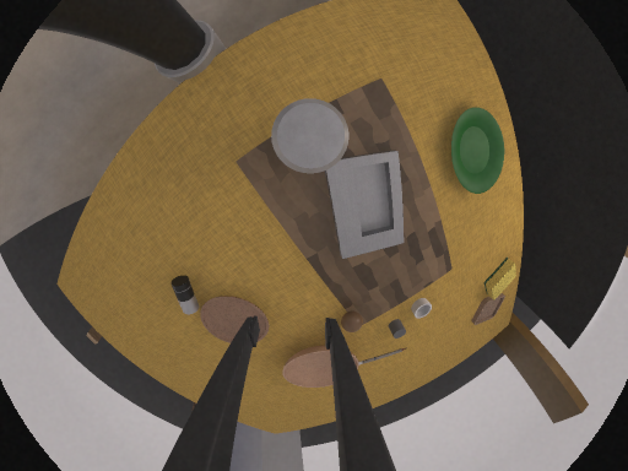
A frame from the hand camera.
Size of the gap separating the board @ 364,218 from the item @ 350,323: 11.5 cm
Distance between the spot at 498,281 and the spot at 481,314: 15.3 cm
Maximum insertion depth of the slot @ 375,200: 1.4 cm
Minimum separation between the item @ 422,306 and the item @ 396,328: 3.1 cm
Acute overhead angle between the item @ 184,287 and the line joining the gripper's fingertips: 89 degrees
